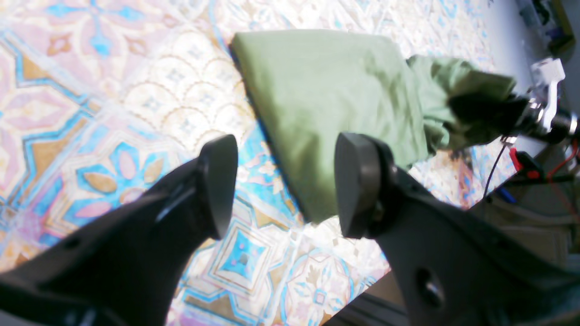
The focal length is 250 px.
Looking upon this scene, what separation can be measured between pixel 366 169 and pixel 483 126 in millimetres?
429

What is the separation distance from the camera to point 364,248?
27.6cm

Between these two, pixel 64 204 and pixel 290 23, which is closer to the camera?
pixel 64 204

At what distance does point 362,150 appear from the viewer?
0.085m

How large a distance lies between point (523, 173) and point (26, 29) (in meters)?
0.911

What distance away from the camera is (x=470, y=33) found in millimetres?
579

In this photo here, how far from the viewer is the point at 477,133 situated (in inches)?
15.81

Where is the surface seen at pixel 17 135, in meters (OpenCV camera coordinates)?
(-0.155, -0.017, 0.135)

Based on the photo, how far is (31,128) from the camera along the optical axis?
0.454 ft

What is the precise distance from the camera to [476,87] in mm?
385

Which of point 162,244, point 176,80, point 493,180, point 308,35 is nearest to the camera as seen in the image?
point 162,244

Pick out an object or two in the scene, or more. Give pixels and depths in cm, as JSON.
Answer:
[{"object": "t-shirt", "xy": [326, 109], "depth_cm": 24.5}, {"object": "table", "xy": [90, 113], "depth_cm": 15.5}]

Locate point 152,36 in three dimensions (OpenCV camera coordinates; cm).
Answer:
(-10.5, -9.6, 18.2)

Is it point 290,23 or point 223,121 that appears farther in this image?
point 290,23

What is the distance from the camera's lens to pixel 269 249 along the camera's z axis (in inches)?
8.34

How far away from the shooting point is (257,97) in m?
0.217

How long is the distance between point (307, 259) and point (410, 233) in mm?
174

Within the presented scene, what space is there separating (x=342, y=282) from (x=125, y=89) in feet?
0.831
